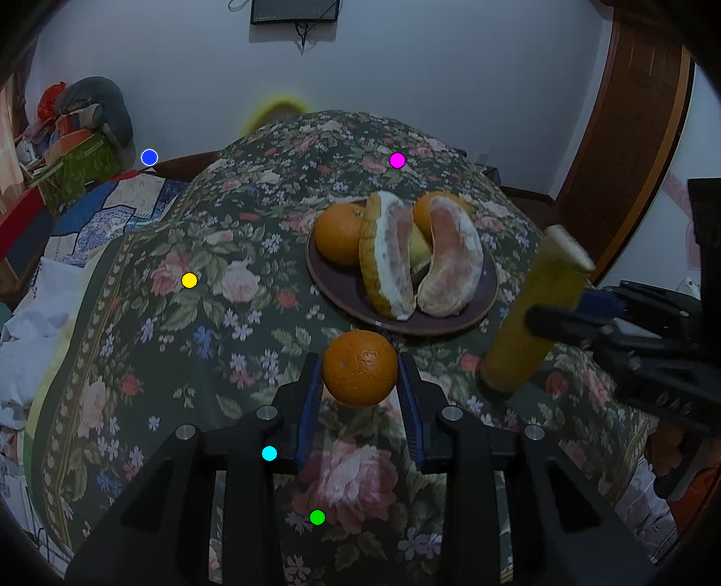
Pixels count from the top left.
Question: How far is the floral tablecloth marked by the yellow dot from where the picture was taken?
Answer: 0.209 m

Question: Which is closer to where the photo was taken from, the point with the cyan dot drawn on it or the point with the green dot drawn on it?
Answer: the point with the cyan dot drawn on it

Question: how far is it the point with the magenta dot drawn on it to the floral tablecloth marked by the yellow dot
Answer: 0.418 m

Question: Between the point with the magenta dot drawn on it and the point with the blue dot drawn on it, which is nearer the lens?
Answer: the point with the magenta dot drawn on it

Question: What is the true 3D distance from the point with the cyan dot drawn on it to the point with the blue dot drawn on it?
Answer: 1.753 m

